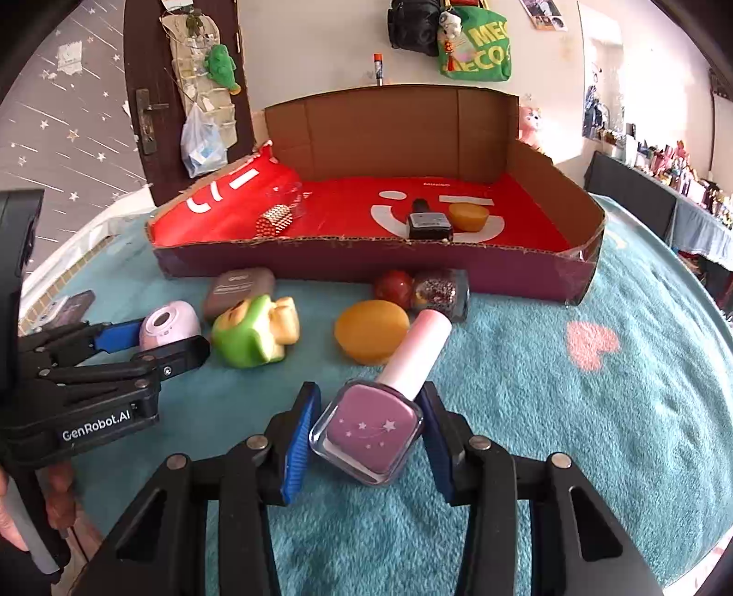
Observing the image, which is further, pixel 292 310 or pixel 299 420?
pixel 292 310

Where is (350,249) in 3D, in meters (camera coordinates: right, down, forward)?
(-0.009, -0.028, 0.165)

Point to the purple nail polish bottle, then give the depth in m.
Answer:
(371, 432), 0.089 m

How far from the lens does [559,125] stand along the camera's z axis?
98.8cm

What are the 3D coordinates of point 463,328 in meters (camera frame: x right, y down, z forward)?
(0.056, 0.017, 0.156)

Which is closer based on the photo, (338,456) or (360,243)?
(338,456)

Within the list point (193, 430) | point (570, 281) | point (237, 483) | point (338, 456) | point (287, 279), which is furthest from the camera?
point (287, 279)

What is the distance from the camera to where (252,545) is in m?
0.04

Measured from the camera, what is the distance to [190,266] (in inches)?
8.42

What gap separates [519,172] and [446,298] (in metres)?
0.24

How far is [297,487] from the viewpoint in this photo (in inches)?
2.80

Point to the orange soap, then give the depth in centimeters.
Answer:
(371, 332), 13.6 centimeters

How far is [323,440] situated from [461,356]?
0.09 metres

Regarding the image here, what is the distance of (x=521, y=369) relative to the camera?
0.423ft

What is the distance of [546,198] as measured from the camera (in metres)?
0.20

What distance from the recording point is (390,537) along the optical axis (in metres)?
0.08

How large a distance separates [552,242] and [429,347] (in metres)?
0.16

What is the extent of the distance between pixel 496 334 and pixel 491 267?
3.9cm

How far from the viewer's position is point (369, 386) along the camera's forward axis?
100mm
